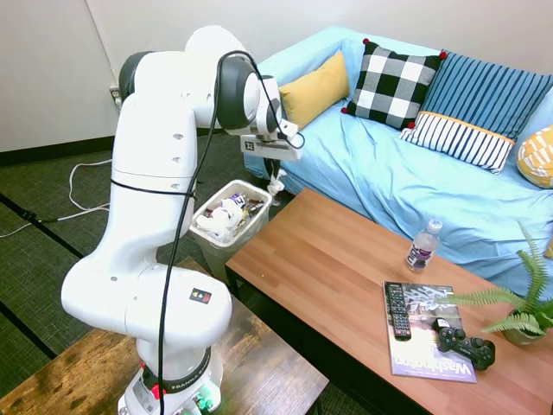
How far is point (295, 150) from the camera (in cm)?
100.2
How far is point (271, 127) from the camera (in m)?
0.88
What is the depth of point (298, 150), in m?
1.02
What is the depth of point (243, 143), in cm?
107.4
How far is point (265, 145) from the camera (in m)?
1.04
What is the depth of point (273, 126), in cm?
87.7
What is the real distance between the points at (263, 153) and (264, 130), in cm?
18.3
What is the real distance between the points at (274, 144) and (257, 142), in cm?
5.7
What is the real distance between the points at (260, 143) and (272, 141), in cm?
5.2
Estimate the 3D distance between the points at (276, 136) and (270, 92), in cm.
13.5
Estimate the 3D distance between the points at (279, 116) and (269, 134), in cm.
10.1
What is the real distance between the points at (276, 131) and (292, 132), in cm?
4.6
